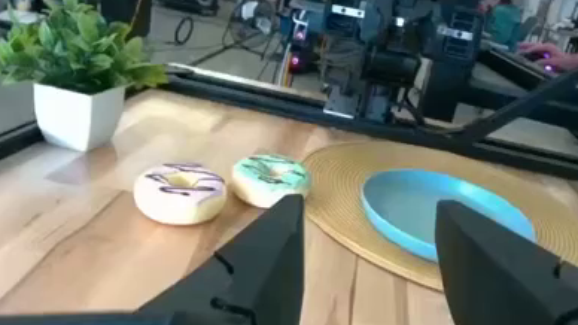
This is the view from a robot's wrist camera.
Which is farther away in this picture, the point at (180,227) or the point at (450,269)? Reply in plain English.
The point at (180,227) is the more distant one.
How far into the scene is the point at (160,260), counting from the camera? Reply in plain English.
About 15.1 inches.
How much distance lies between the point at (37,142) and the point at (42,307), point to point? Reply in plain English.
It's about 9.4 inches.
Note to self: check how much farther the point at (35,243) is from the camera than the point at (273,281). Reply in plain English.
12.0 inches, approximately.
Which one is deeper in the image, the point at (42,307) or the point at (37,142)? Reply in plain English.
The point at (37,142) sits farther back.
